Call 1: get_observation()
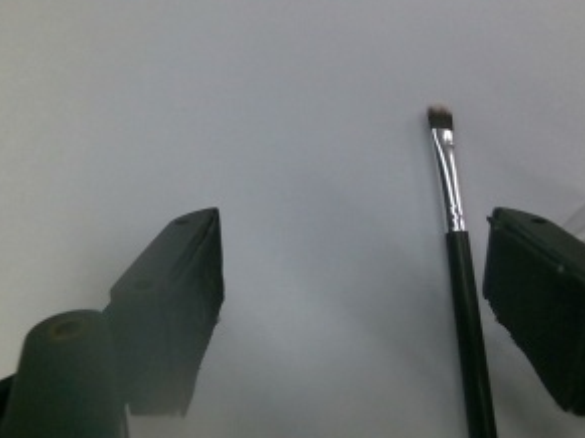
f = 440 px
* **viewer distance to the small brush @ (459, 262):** 0.136 meters
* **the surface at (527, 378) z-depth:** 0.126 meters
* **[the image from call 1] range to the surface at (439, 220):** 0.146 meters
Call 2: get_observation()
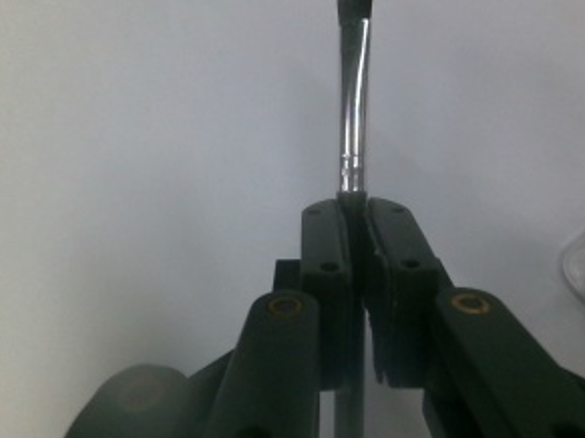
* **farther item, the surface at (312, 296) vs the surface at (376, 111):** the surface at (376, 111)
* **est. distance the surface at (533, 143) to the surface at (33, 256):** 0.171 meters
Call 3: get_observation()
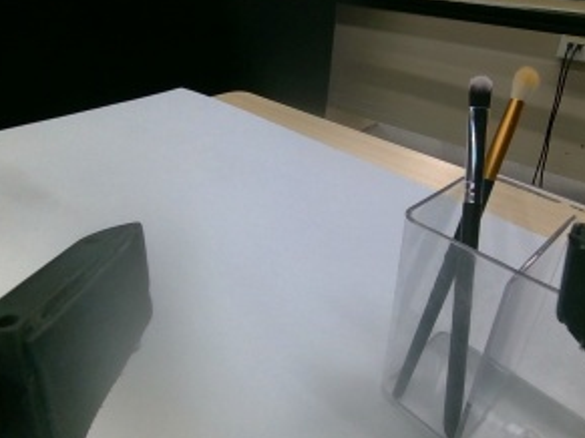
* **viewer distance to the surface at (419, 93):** 1.533 meters
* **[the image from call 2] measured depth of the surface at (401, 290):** 0.073 meters
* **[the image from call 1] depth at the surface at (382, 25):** 0.180 meters
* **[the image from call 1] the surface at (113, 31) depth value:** 0.194 meters
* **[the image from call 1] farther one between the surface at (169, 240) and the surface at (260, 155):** the surface at (260, 155)
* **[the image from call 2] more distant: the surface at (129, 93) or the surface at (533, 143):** the surface at (129, 93)
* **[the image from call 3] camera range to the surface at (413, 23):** 1.444 meters
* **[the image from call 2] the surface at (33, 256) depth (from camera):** 0.154 meters
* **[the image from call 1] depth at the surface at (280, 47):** 0.181 meters
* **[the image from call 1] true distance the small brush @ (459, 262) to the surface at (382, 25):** 0.106 meters
